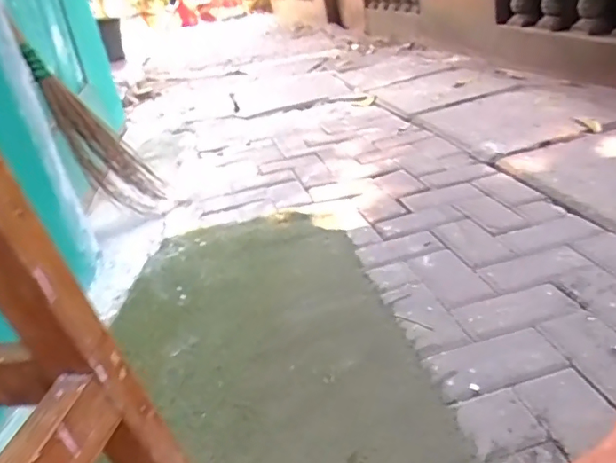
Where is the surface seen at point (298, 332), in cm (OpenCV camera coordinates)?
(-1.6, 18.4, 96.4)

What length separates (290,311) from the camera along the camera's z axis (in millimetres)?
1026

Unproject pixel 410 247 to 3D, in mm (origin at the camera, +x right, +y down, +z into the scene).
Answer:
(237, 38, 1203)

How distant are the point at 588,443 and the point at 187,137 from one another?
2317 mm

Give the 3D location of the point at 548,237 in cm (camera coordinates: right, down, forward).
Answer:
(53.9, 1.3, 115.4)

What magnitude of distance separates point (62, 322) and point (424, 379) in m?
0.598

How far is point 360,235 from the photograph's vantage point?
4.364 ft

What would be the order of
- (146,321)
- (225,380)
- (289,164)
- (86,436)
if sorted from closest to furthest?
(86,436) → (225,380) → (146,321) → (289,164)

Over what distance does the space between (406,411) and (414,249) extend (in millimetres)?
494

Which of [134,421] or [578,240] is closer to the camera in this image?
[134,421]

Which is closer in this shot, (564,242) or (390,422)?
(390,422)

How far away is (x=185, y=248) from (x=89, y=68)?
1.664 metres

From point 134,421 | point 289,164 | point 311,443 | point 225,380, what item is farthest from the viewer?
point 289,164

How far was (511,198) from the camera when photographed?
1376 millimetres

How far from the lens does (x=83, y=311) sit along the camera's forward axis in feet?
1.196

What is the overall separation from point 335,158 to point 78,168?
0.864 m

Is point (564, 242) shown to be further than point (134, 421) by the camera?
Yes

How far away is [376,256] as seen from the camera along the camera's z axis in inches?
47.58

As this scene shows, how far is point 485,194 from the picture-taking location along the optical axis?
4.686 feet

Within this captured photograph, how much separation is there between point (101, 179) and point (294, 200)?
630mm

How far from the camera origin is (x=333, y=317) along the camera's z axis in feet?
3.258

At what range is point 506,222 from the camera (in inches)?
49.53

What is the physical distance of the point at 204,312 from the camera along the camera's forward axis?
1.091 meters
